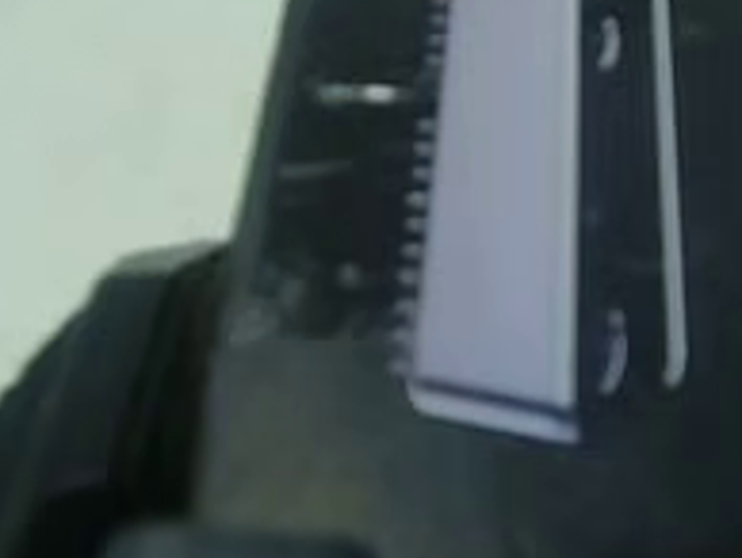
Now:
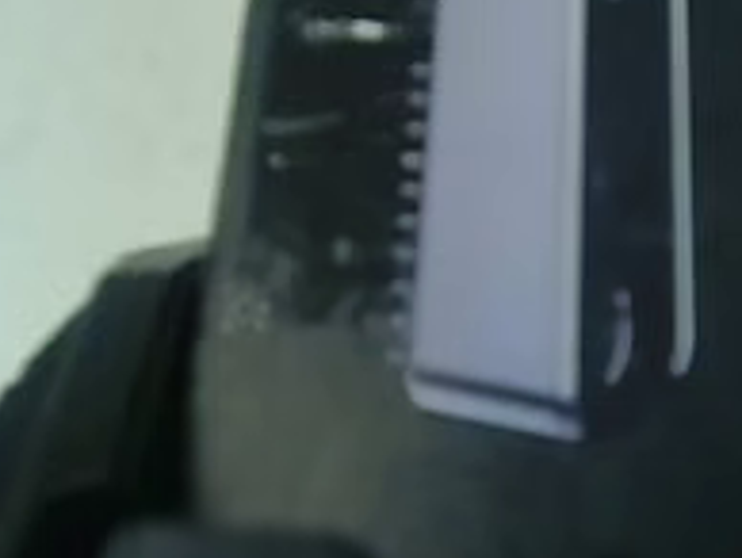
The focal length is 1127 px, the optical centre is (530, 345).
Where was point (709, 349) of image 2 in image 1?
moved
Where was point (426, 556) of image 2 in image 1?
moved
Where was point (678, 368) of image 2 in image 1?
moved
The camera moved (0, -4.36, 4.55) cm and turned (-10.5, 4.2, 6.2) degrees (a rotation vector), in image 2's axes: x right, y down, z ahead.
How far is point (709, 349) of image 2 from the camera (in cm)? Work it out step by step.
In image 1: it moved, so can't triangulate
Depth ≈ 8.8 cm
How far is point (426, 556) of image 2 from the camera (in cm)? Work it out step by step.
In image 1: it moved, so can't triangulate
Depth ≈ 8.0 cm
